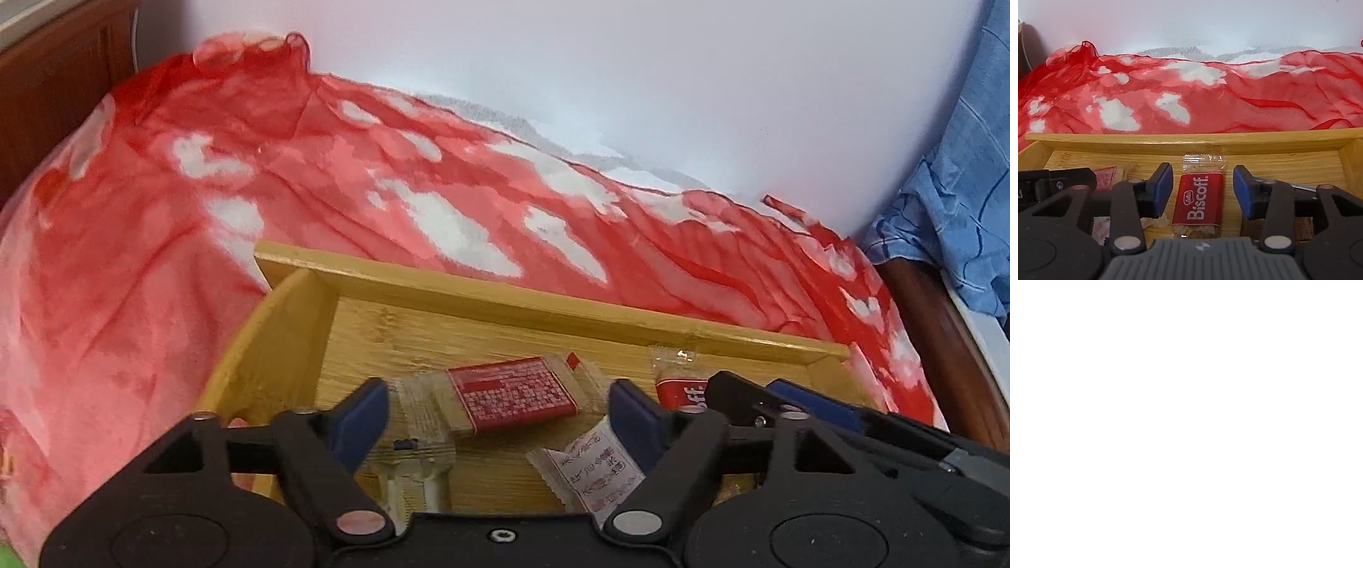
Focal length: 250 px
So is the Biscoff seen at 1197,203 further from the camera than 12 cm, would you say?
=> yes
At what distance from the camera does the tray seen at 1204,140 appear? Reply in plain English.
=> Maybe 21.7 cm.
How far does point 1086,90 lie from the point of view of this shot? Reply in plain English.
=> Depth: 37.2 cm.
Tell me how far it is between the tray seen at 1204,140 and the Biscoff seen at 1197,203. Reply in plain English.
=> approx 5.6 cm
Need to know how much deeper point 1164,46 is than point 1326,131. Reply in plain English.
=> The gap is 29.5 cm.
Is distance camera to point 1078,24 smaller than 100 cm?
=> yes
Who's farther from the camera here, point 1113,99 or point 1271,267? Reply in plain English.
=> Farther: point 1113,99
